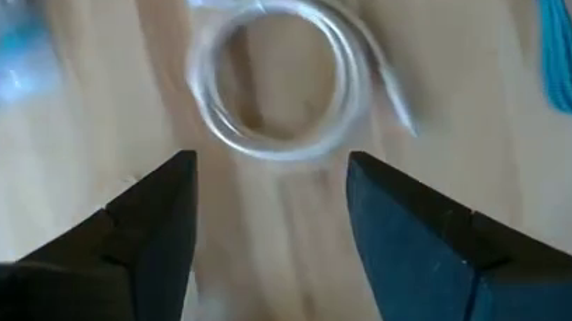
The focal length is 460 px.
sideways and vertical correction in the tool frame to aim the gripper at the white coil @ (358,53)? Shift 82 mm to the right and 26 mm down.
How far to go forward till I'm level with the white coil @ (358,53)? 232 mm ahead.
